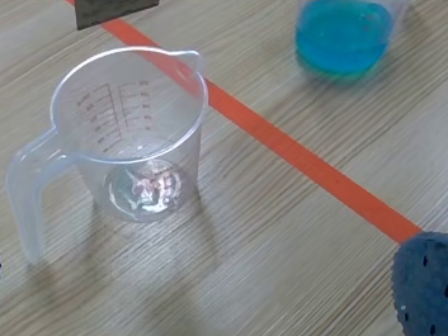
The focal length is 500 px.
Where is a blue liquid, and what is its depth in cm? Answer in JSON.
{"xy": [343, 33], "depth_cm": 37.4}
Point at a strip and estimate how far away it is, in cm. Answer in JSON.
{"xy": [350, 193], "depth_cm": 34.9}
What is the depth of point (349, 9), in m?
0.357
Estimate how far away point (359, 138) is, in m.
0.375
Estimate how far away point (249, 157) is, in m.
0.373
